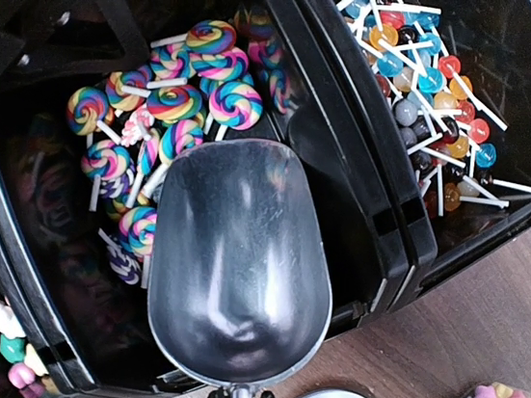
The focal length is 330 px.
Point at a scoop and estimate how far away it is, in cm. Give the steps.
Position in the image: (239, 288)
Endpoints: (148, 300), (331, 300)
Size in pixels = 331 − 148 = 183 px
True size ≈ 5.7 cm
Depth = focal length × true size / size in pixels = 330 × 5.7 / 183 = 10.3 cm
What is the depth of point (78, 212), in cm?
13.4
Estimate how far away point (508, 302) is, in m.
0.219
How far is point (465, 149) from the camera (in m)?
0.146
